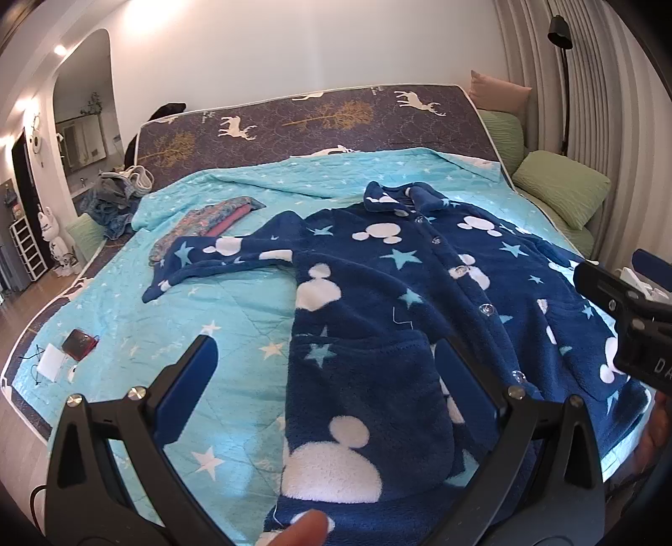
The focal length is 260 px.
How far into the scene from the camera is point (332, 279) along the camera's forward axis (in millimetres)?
303

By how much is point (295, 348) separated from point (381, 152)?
3.069ft

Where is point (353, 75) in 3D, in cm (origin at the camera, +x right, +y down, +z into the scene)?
(15.7, -103.6, 112.4)

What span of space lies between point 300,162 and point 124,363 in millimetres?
893

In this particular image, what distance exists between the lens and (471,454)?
0.383 ft

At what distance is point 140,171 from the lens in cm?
99.3

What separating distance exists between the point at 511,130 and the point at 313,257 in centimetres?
138.4

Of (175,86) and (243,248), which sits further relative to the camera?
(175,86)

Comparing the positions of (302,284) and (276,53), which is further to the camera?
(276,53)

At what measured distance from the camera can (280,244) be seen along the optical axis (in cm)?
40.4

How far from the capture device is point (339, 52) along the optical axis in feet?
3.445

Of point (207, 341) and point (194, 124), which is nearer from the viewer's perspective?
point (207, 341)

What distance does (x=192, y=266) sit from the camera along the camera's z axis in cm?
39.8

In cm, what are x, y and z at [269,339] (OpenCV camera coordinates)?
(-5.9, 7.9, 26.5)

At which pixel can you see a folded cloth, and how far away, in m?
(209, 221), 0.521 m

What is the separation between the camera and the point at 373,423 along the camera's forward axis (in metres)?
0.148

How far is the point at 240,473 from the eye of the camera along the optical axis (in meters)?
0.143

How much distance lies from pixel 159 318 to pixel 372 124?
1.122m
